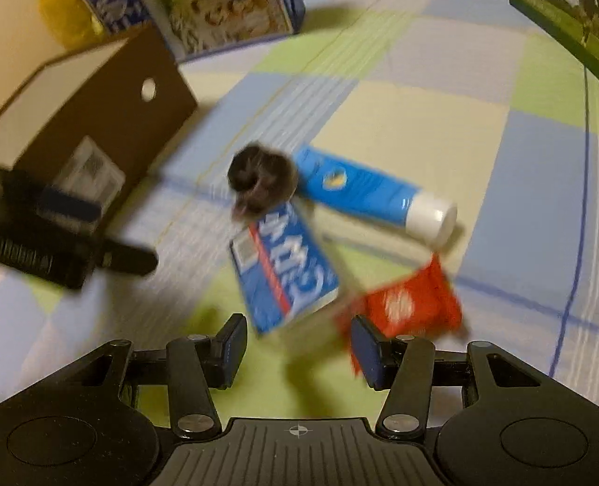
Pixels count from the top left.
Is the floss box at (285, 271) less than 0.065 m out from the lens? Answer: No.
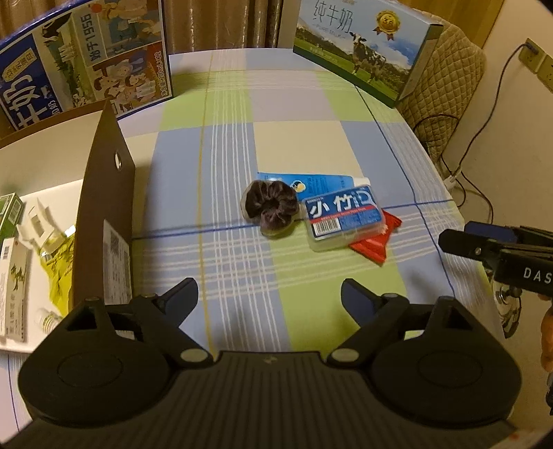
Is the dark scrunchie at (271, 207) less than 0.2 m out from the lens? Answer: No.
